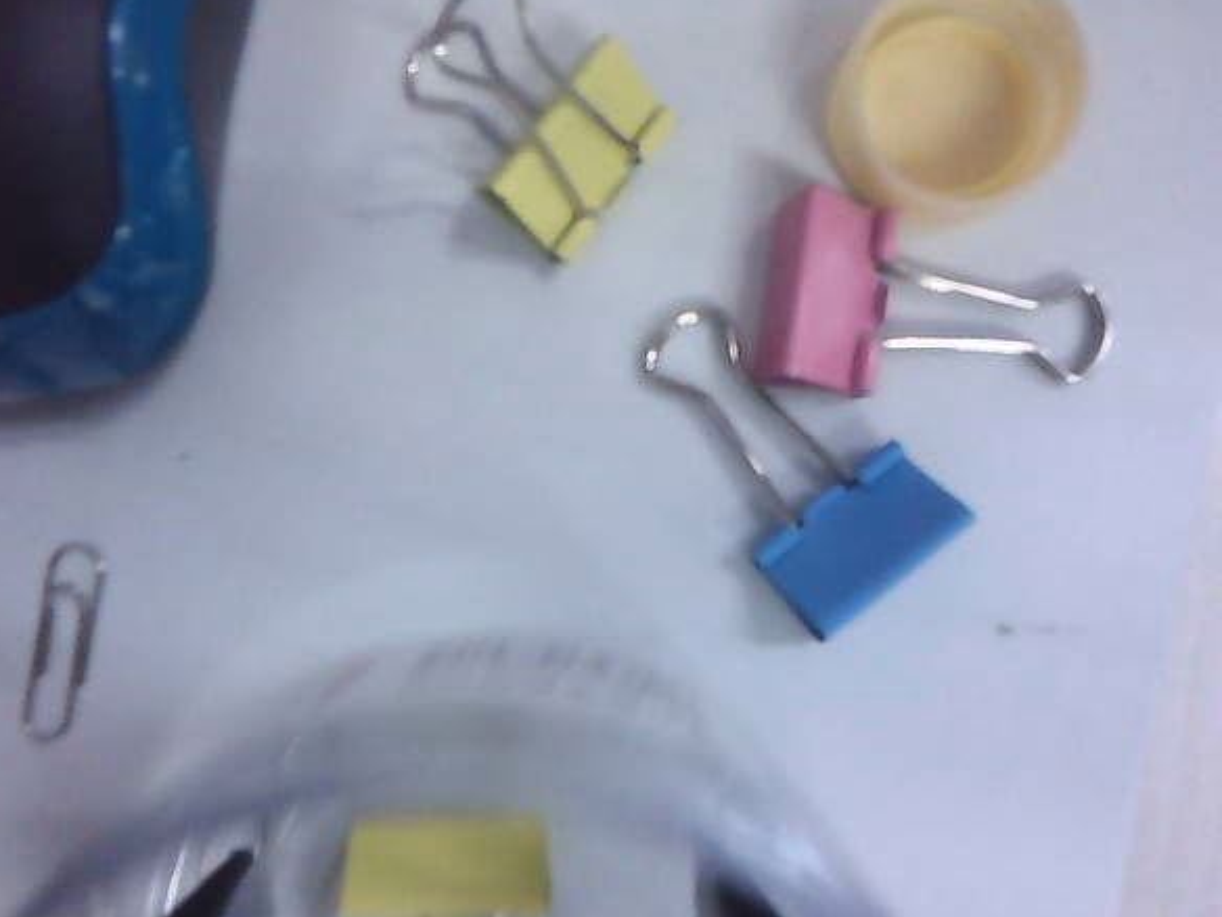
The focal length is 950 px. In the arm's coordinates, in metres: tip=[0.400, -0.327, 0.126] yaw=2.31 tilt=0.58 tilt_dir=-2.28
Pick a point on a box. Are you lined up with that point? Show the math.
Box: pixel (513, 706)
Spot straight below the gripper: (526, 775)
Error right in the picture: about -0.002 m
Error up in the picture: about 0.010 m
Picture right, in the arm's axes = (cos(yaw), sin(yaw)) = (cos(2.31), sin(2.31)) = (-0.674, 0.739)
Picture up, in the arm's axes = (-sin(yaw), cos(yaw)) = (-0.739, -0.674)
Move = error right * picture right + error up * picture up = -0.002 * (-0.674, 0.739) + 0.010 * (-0.739, -0.674) = (-0.006, -0.008) m
Goal = tip + move = (0.400, -0.327) + (-0.006, -0.008) = (0.394, -0.335) m
Distance to move = sqrt((-0.006)^2 + (-0.008)^2) = 0.010 m
Lined up (within 0.02 m)? 0.010 < 0.02, so yes
